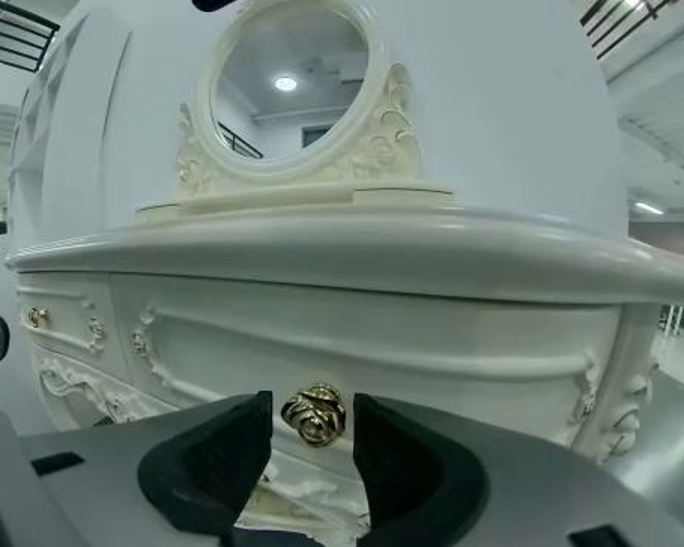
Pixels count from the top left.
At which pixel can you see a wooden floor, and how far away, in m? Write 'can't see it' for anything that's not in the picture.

can't see it

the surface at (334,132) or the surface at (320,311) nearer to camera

surface at (320,311)

